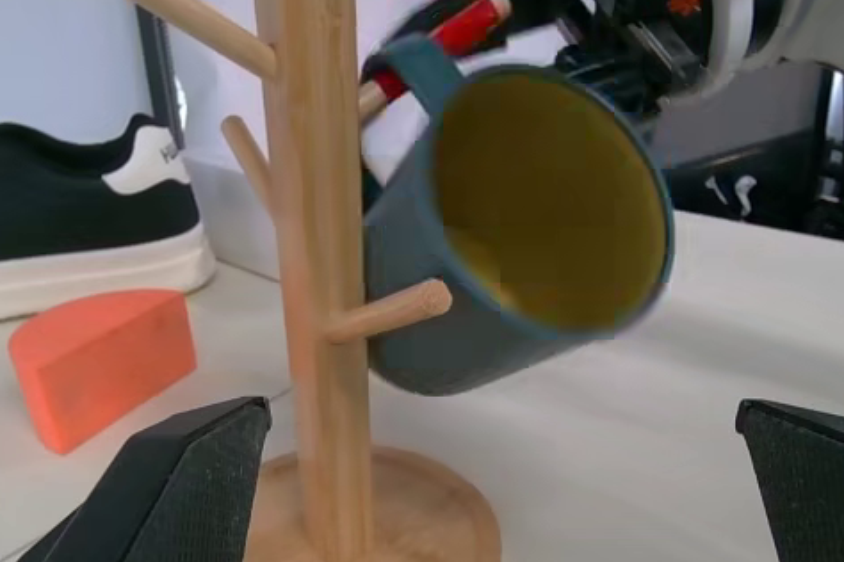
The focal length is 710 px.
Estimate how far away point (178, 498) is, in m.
0.07
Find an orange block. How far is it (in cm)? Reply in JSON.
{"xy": [93, 358], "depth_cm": 34.4}
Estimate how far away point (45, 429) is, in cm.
33.9
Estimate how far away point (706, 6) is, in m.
0.23
